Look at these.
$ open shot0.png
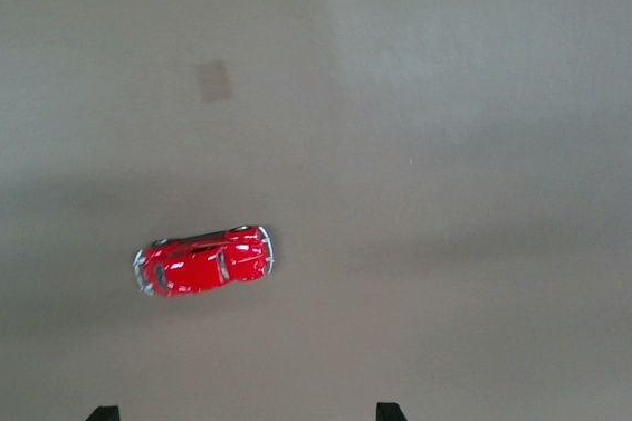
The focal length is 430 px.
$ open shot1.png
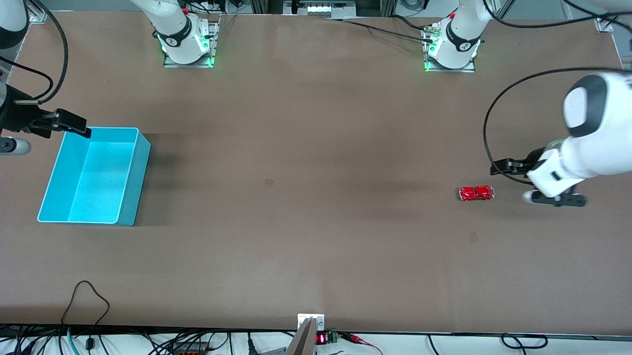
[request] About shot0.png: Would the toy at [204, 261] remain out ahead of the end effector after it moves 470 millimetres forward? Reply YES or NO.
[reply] NO.
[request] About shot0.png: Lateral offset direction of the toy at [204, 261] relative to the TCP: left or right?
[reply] Left.
